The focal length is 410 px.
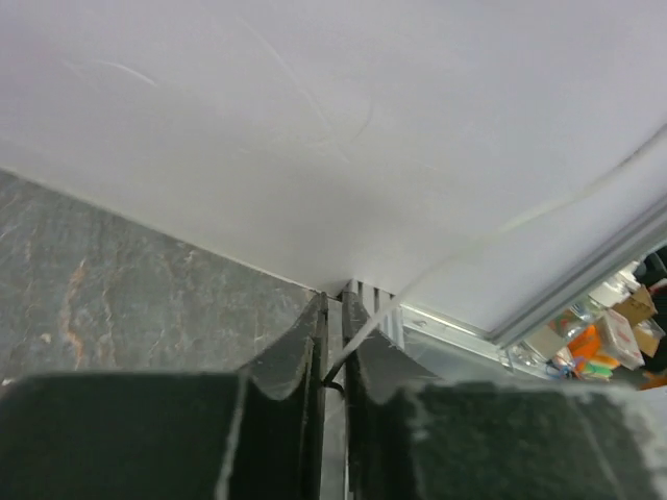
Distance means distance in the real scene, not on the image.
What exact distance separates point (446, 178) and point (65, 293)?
1.479 feet

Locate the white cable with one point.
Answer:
[437, 266]

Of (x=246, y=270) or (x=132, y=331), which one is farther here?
(x=246, y=270)

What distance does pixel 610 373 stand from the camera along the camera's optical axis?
79.0 centimetres

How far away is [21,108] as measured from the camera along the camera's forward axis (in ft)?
1.565

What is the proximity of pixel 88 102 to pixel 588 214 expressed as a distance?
0.644 meters

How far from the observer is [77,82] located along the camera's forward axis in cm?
45.6

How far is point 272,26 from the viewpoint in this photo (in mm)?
412

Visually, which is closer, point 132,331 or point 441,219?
point 132,331

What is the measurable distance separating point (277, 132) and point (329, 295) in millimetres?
269

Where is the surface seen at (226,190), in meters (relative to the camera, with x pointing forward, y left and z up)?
(0.543, 0.151, 0.081)

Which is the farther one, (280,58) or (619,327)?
(619,327)

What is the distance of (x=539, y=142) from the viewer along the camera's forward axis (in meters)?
0.481

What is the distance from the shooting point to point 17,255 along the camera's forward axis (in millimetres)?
417

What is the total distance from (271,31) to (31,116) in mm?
312

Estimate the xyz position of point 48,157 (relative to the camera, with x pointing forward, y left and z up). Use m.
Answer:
(0.512, 0.369, 0.118)

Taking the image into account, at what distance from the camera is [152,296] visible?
461mm

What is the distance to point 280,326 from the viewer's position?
0.520m
